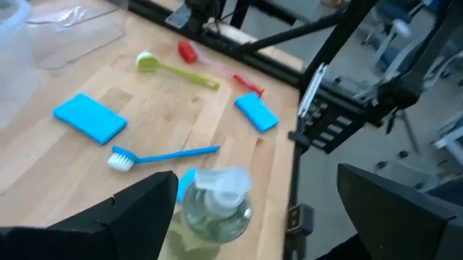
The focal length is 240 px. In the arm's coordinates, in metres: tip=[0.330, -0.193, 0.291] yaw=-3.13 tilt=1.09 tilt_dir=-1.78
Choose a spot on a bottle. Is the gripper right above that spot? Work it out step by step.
Bottle: pixel (215, 184)
Going straight down, the gripper lands at: (195, 232)
Offset right in the picture ≈ -0.002 m
Offset up in the picture ≈ 0.019 m
Picture right, in the arm's axes = (cos(yaw), sin(yaw)) = (cos(-3.13), sin(-3.13)) = (-1.000, -0.012)
Picture up, in the arm's axes = (-sin(yaw), cos(yaw)) = (0.012, -1.000)
Move = offset right * picture right + offset up * picture up = -0.002 * (-1.000, -0.012) + 0.019 * (0.012, -1.000) = (0.002, -0.019) m
New position = tip + move = (0.330, -0.193) + (0.002, -0.019) = (0.332, -0.212) m
Length of the move = sqrt(0.002^2 + (-0.019)^2) = 0.019 m
Lined up (within 0.02 m)? 0.019 < 0.02, so yes
